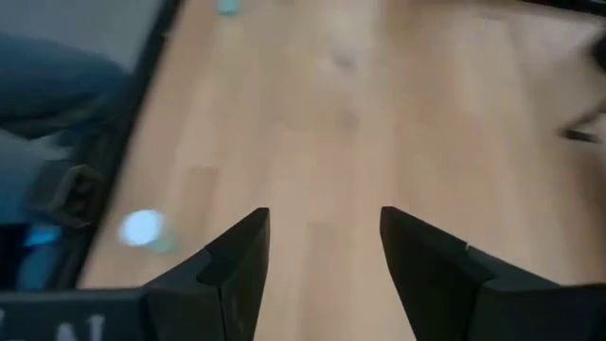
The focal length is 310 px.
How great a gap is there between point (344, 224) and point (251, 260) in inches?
9.61

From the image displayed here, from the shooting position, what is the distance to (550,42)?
1.518 ft

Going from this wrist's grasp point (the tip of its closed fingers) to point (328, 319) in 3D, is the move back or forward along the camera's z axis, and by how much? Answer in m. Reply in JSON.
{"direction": "forward", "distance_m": 0.166}

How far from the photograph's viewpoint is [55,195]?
0.232 meters

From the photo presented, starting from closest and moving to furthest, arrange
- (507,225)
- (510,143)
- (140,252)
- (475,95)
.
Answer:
(140,252) < (507,225) < (510,143) < (475,95)

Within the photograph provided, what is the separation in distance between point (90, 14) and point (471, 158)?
1540 mm

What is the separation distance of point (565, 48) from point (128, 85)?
613mm

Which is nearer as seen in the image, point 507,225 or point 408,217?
point 408,217

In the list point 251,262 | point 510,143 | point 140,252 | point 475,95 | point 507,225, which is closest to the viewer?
point 251,262

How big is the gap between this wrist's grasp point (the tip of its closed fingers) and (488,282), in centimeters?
5.7

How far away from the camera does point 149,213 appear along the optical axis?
0.234 m

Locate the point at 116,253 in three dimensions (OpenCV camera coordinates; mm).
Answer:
(-169, 77, 278)

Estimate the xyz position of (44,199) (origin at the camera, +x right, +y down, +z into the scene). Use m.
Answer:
(-0.195, 0.023, 0.229)

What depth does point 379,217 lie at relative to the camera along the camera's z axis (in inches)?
12.56

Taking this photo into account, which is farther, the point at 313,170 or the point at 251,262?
the point at 313,170

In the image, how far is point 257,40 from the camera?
397 mm

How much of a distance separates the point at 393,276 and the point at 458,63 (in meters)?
0.411

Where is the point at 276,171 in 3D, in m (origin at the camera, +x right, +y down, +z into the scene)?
(-0.029, 0.004, 0.326)

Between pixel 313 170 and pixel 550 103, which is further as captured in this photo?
pixel 550 103

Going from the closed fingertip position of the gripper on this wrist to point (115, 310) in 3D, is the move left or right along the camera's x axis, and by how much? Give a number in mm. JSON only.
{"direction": "left", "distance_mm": 32}

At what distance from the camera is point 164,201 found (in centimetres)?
30.1

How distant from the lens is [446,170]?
0.351m

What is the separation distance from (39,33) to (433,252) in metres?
1.670

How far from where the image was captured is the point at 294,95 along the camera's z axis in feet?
1.209

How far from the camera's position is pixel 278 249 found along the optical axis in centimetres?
29.5

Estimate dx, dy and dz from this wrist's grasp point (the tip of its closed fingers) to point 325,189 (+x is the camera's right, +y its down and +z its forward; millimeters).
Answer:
(13, 4, 215)

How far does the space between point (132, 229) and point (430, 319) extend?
8.61 inches
